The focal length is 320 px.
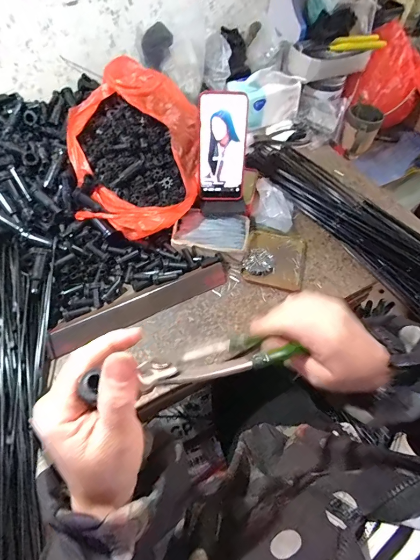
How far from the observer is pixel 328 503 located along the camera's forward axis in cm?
26.2

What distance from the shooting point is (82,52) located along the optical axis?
2.201 ft

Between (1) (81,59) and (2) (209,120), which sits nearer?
(2) (209,120)

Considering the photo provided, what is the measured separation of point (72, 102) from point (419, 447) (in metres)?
0.812

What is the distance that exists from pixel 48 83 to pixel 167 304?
1.813 feet

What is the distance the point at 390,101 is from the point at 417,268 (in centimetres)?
53.9

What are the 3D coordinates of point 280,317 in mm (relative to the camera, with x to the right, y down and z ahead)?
(62, 33, 282)

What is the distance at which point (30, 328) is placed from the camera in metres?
0.448

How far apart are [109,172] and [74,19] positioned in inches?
13.20

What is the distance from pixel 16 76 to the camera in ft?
2.130

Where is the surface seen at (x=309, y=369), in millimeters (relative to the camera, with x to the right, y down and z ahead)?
(85, 76, 276)

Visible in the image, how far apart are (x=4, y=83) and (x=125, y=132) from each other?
0.314 meters

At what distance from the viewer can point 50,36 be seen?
622 millimetres

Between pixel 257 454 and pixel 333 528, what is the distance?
0.748 feet

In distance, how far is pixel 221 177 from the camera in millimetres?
556

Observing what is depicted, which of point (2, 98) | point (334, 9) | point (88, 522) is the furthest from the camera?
point (334, 9)

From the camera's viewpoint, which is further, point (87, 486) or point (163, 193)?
point (163, 193)

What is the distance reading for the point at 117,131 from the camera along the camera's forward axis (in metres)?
0.556

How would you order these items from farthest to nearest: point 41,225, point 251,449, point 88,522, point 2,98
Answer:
point 2,98 > point 41,225 > point 251,449 > point 88,522

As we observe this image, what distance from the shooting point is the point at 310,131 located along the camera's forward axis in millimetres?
782

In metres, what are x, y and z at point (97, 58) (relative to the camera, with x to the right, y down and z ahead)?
(-0.241, -0.475, 0.695)

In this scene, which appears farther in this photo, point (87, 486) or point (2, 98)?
point (2, 98)

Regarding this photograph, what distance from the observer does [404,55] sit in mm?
791
